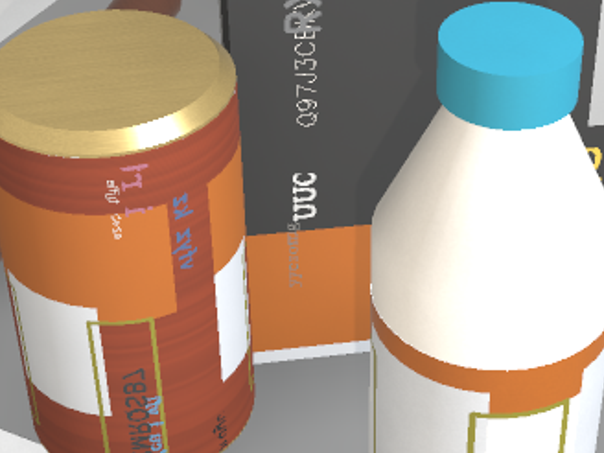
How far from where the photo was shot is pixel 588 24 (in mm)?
397

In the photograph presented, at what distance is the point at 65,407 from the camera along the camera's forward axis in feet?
1.334

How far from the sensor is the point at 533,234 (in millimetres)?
301

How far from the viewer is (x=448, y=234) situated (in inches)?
11.98

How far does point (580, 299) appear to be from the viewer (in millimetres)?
308

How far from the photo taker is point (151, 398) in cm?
39.9

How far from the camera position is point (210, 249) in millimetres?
381

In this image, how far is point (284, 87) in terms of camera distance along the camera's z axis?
1.305ft
